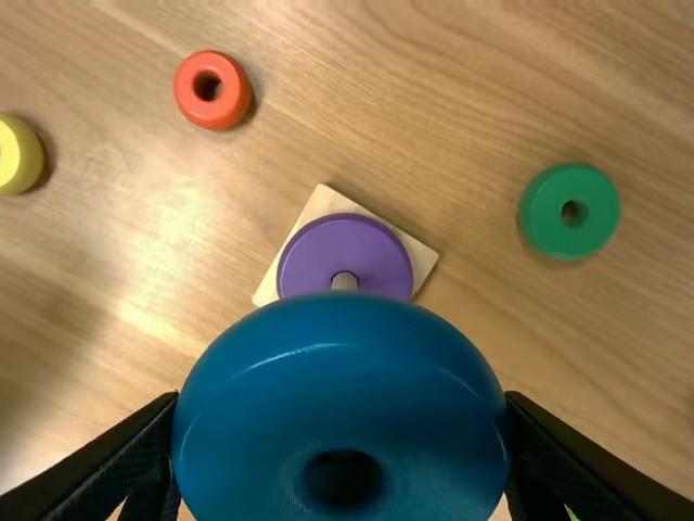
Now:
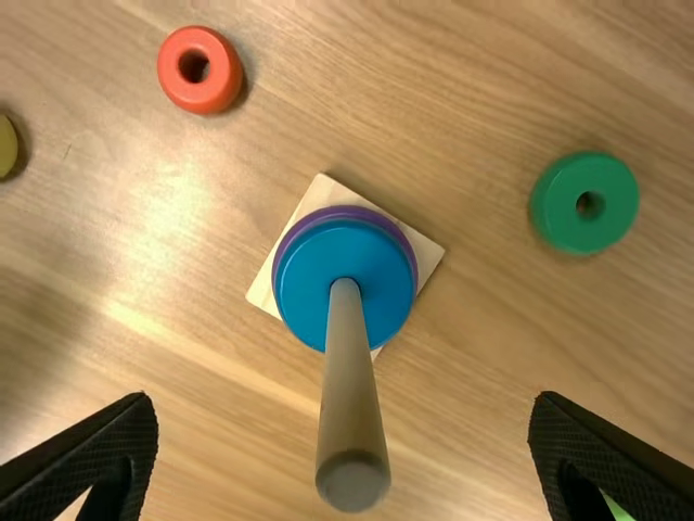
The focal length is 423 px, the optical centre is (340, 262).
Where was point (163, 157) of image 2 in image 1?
[176, 169]
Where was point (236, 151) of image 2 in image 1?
[245, 163]
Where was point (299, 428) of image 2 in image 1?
hidden
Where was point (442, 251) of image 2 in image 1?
[436, 256]
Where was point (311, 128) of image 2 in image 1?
[314, 142]
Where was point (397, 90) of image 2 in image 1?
[393, 108]
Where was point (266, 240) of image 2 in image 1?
[271, 246]
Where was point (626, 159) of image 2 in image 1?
[607, 170]
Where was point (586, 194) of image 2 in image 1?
[570, 203]
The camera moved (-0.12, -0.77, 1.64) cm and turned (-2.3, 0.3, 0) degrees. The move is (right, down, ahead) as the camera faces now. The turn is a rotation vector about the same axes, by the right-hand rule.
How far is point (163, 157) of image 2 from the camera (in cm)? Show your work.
In image 1: (176, 169)
Lens distortion: small
With the camera's turn undone = (176, 169) rotated by (2.3, -0.3, 0) degrees = (172, 151)
Shift in x = 172 − 163 = 9 px, too small to triangulate
Estimated depth ≈ 24.3 cm
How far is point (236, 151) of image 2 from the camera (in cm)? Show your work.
In image 1: (245, 163)
Lens distortion: small
With the camera's turn undone = (245, 163) rotated by (2.3, -0.3, 0) degrees = (242, 145)
Shift in x = 242 − 236 = 6 px, too small to triangulate
Estimated depth ≈ 24.3 cm
